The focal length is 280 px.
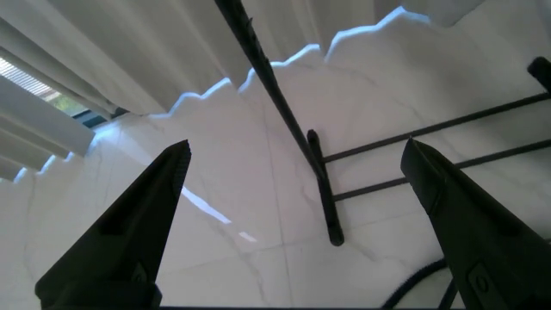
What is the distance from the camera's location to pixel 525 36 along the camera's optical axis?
924 mm

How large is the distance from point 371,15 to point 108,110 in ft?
4.401

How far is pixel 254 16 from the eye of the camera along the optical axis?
1069 millimetres

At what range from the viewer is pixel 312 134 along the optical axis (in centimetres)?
99.5

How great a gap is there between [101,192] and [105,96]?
457 millimetres

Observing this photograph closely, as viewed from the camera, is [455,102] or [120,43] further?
[120,43]

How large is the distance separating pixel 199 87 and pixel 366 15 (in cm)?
80.0

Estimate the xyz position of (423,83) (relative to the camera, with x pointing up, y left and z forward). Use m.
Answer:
(0.254, -0.524, 0.973)

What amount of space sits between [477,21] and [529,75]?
11.69 inches

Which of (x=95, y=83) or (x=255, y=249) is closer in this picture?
(x=255, y=249)

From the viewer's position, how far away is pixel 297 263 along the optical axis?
0.828 metres

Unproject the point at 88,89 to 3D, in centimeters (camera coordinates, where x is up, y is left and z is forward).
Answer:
(31.5, 87.8, 131.6)

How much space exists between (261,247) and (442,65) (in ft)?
2.918

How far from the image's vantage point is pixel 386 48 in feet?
3.628

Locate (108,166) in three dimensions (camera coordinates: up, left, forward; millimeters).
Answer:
(-50, 813, 1376)

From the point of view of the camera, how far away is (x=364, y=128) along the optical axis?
0.969m

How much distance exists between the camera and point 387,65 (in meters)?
1.068

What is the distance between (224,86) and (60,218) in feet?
3.273

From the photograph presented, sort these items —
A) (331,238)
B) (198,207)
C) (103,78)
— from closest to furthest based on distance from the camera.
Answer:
(331,238) < (198,207) < (103,78)

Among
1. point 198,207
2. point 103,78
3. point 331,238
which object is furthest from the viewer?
point 103,78

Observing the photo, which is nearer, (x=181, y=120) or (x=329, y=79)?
(x=329, y=79)

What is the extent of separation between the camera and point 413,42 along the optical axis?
1.075 m

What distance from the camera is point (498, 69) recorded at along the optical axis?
901 mm
